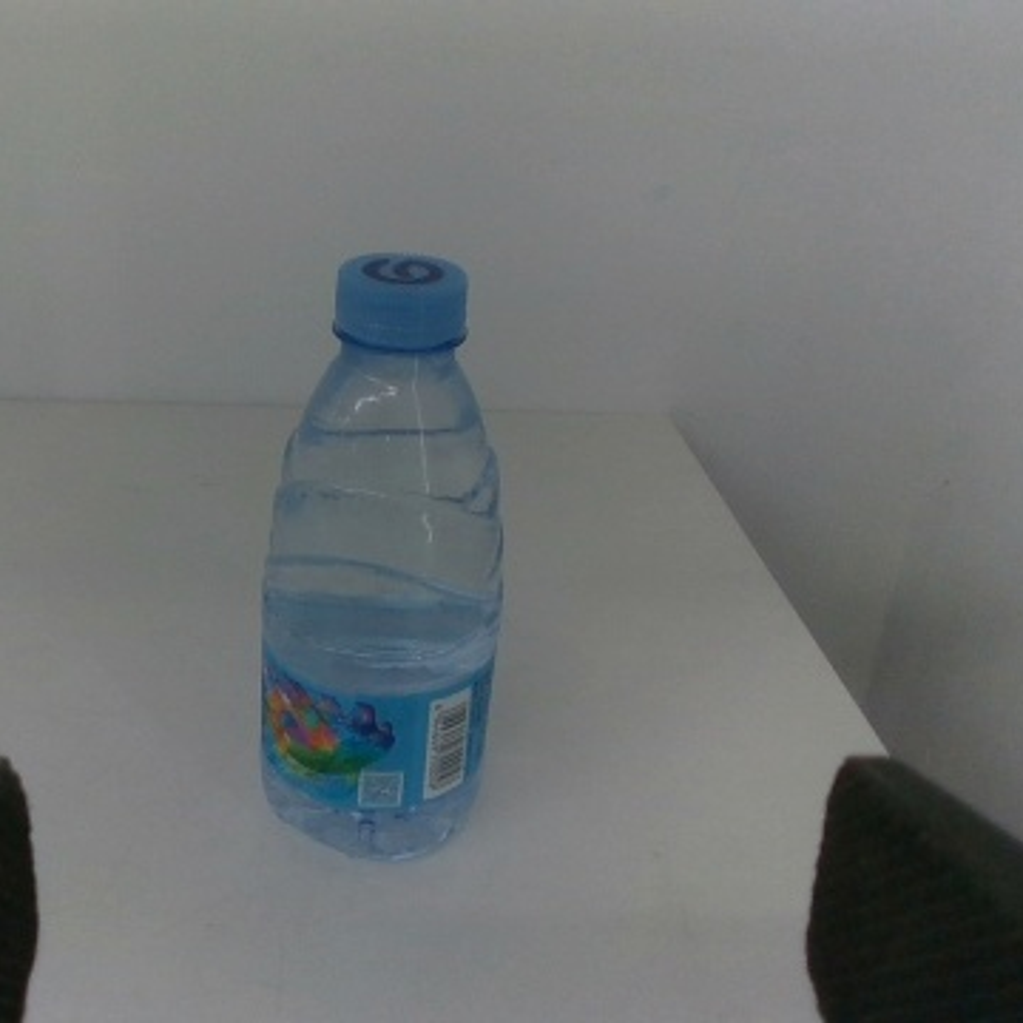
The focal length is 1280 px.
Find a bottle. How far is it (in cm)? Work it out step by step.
Pixel: (387, 527)
Edge pixels: (270, 547), (499, 565)
Size in the image = sqrt((499 - 270)^2 + (565 - 547)^2) = 230 px
Actual size ≈ 6.1 cm
Distance = focal length * actual size / size in the image = 1280 * 6.1 / 230 = 33.9 cm
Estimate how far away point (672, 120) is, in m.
0.58
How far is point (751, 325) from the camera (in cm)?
62.7
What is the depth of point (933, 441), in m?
0.66
